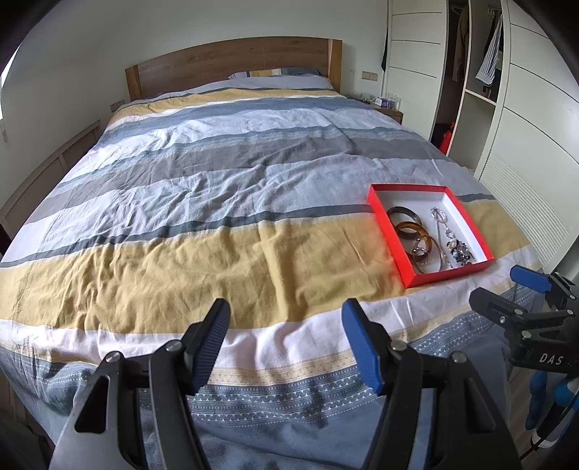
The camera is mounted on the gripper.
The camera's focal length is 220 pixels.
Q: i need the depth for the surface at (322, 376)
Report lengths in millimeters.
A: The surface at (322, 376) appears at a camera distance of 208 mm.
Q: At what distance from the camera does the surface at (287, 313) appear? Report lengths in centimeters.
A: The depth of the surface at (287, 313) is 25 cm.
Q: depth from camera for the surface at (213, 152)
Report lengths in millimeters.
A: The estimated depth of the surface at (213, 152) from the camera is 569 mm.
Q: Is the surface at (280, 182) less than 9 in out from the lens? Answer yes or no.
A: no
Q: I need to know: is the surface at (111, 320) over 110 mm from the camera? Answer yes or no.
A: yes
